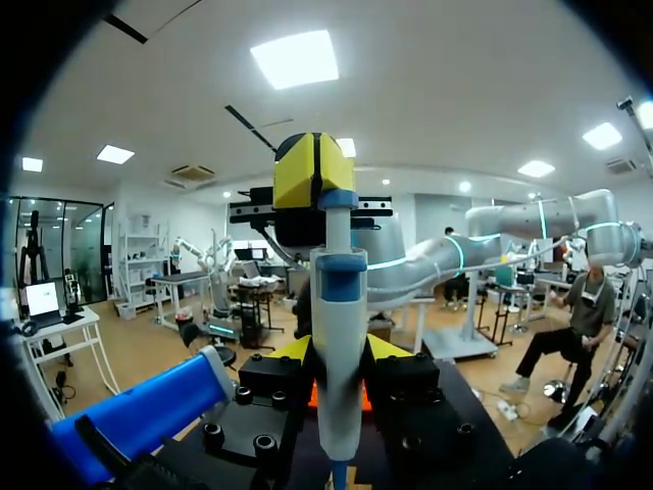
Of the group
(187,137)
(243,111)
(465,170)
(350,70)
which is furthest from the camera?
(465,170)

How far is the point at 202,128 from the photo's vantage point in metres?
1.885

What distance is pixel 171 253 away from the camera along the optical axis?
2252mm

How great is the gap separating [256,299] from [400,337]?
6.482 ft

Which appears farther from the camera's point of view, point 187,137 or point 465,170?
point 465,170

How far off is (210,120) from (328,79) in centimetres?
141.8

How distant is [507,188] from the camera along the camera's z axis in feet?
12.246

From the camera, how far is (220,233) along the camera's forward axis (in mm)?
5756

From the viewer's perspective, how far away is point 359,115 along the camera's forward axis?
2065 millimetres

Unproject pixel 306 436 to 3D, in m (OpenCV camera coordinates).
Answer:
(-0.066, 0.392, 0.346)

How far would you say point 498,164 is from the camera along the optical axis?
2.754m

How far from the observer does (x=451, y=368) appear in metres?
0.595

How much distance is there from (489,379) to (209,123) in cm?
390.7

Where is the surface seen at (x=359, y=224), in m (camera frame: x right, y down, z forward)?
(0.019, -0.027, 0.184)

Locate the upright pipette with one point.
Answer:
(339,296)

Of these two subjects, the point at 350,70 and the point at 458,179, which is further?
the point at 458,179

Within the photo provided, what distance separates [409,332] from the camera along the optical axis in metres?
2.723

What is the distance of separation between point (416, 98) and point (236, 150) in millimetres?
2523
